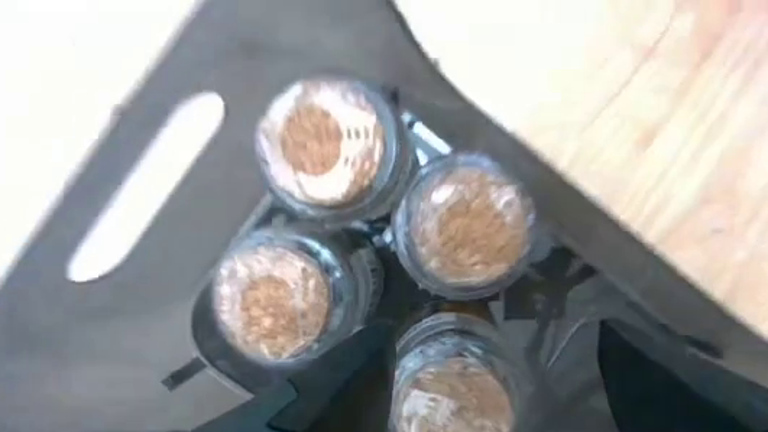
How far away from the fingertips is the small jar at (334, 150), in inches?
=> It measures 2.3 inches.
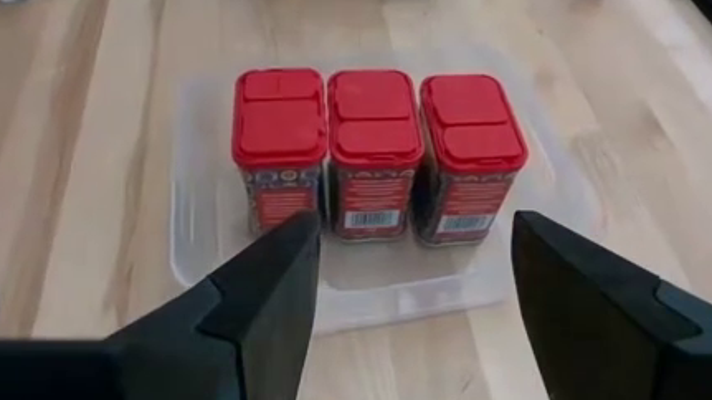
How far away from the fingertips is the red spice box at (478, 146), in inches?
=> It measures 6.6 inches.
